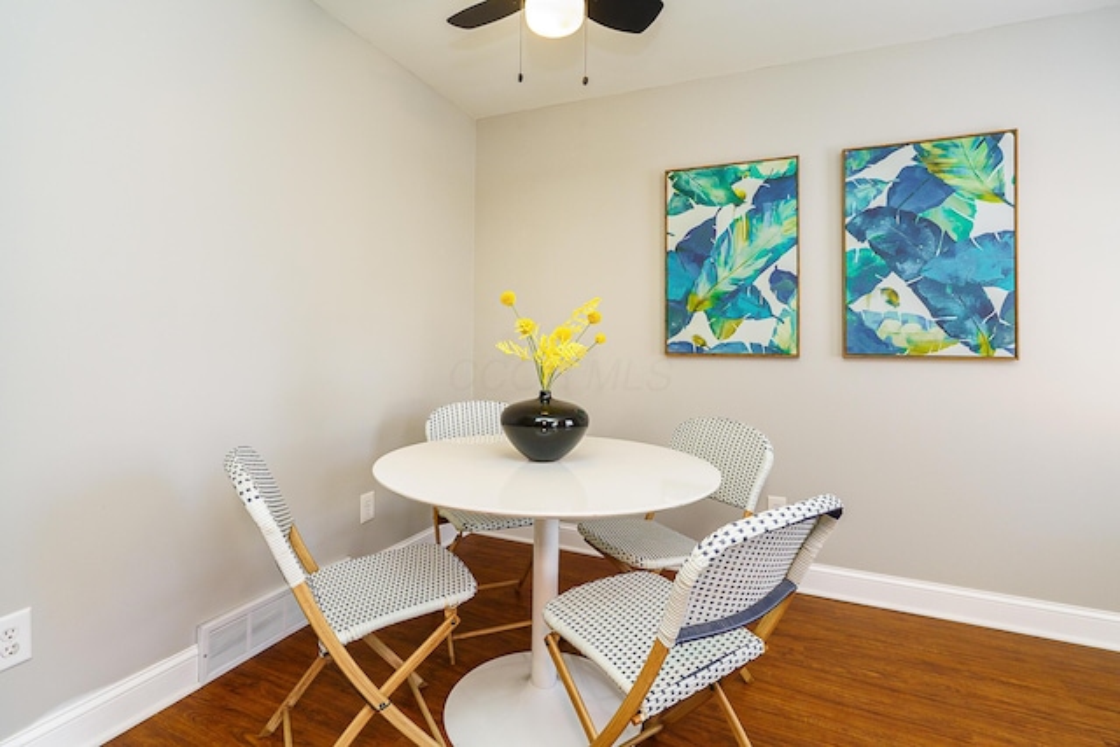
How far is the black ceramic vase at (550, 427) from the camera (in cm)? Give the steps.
Endpoints: (500, 424), (589, 424)
Real size ≈ 28.4 cm
Apparent size = 589 - 500 = 89 px
Focal length ≈ 530 px
Distance from the camera = focal length × real size / apparent size = 530 × 28.4 / 89 = 169.1 cm
